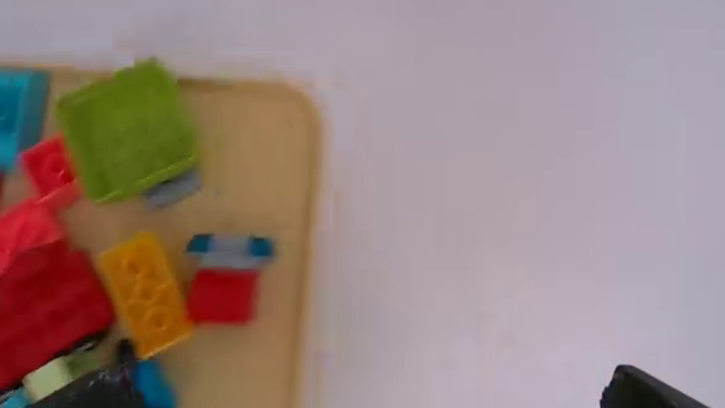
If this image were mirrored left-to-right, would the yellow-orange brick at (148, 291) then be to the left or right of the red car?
Left
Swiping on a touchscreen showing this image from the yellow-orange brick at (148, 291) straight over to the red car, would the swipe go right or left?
Left
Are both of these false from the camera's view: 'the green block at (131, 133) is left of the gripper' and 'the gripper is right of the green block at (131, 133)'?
No
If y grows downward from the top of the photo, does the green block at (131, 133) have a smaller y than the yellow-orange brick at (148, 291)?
Yes
